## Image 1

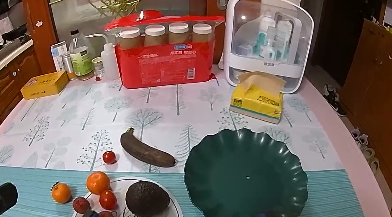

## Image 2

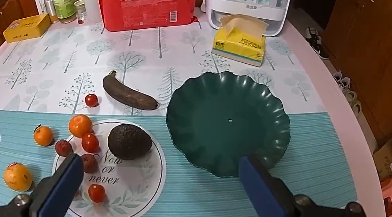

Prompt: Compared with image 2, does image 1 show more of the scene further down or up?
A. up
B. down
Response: A.

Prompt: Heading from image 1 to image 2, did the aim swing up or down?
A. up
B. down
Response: B.

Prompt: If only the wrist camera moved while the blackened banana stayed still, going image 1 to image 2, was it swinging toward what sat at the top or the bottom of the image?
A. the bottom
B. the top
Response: A.

